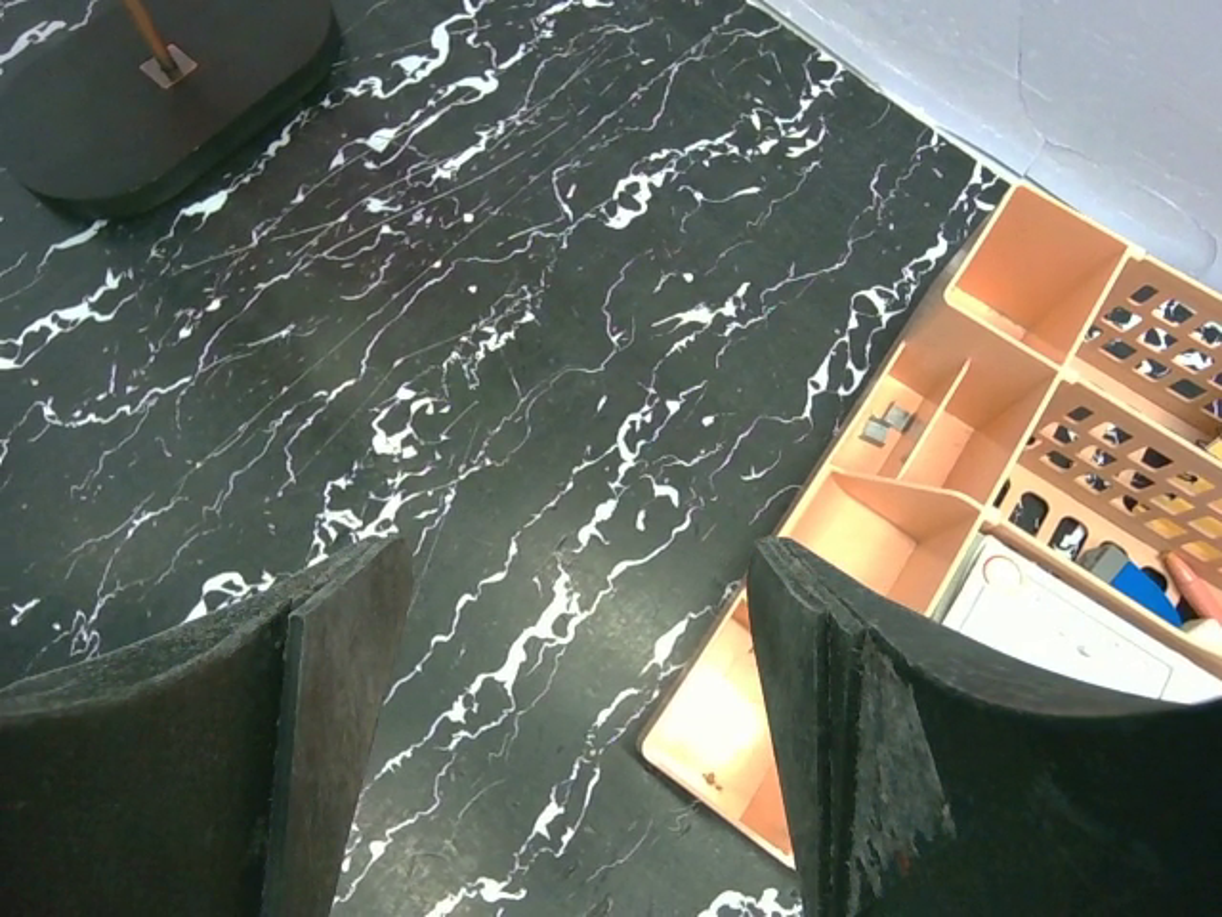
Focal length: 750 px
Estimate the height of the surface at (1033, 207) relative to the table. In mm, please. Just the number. 82
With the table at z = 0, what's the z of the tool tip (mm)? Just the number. 240
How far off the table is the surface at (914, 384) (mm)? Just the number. 18
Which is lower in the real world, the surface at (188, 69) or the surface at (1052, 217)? surface at (188, 69)
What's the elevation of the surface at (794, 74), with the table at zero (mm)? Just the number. 0
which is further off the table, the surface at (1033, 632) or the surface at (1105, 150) surface at (1033, 632)
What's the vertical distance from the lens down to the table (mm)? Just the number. 387
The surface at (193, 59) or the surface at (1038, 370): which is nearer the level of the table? surface at (193, 59)
